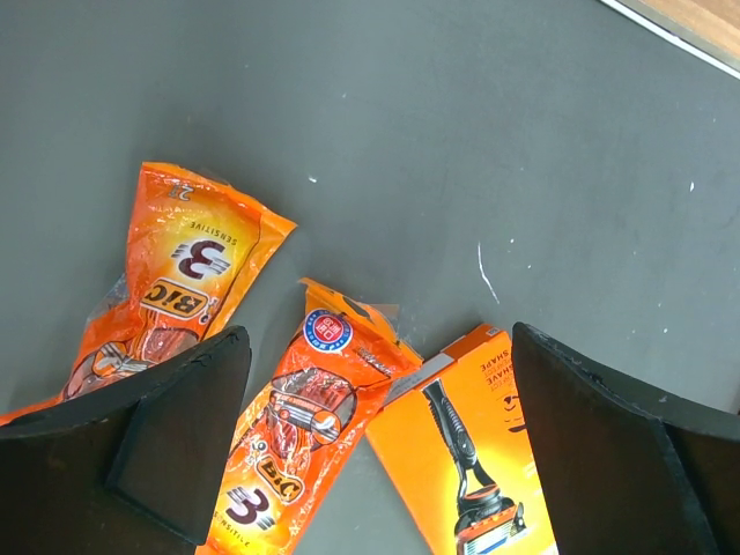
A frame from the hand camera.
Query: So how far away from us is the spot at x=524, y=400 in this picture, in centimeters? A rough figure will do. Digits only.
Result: 14
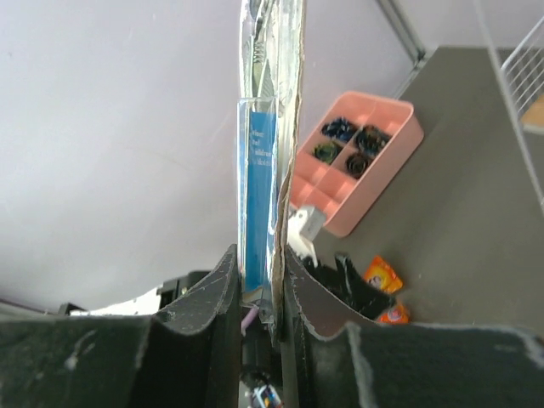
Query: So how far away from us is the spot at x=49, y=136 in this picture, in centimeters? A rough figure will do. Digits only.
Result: 60
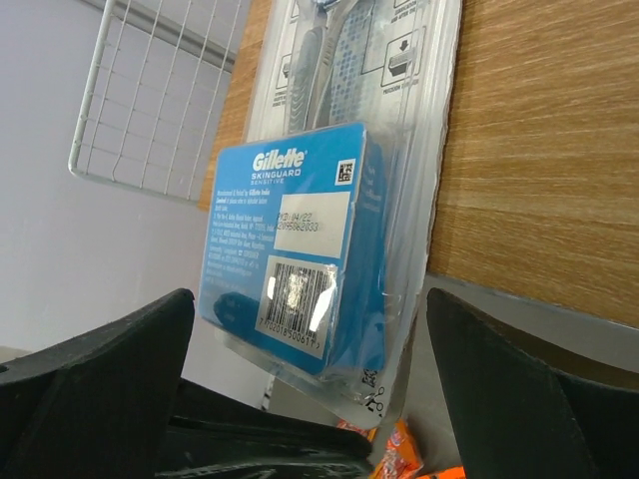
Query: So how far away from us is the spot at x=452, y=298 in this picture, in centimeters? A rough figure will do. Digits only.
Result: 13
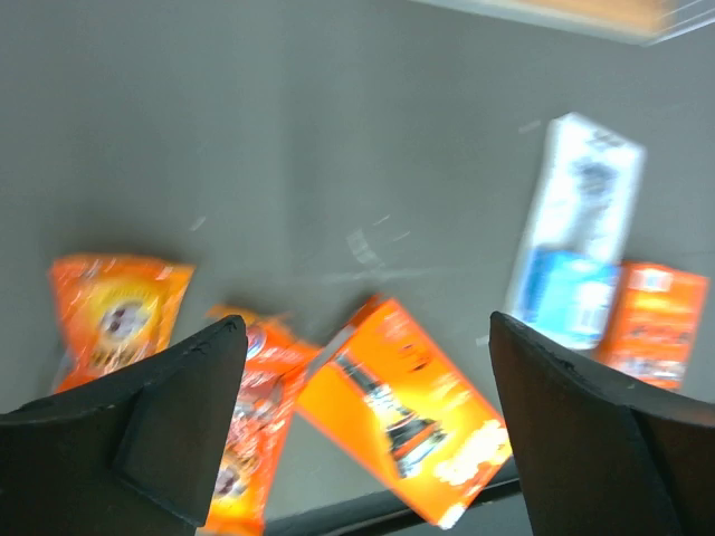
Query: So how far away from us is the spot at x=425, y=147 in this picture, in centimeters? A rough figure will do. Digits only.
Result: 33
